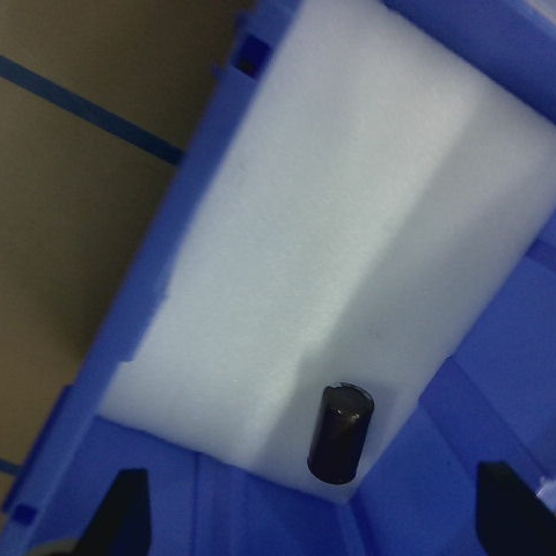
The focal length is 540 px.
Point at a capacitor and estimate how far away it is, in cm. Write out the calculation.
Position in the image: (348, 405)
Endpoints: (327, 482), (352, 385)
Size in the image = √((352 − 327)² + (482 − 385)²) = 100 px
Real size ≈ 6.6 cm
Distance = focal length × real size ÷ size in the image = 540 × 6.6 ÷ 100 = 35.6 cm
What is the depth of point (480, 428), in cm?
31.0
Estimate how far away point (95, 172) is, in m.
0.309
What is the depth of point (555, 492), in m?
0.256
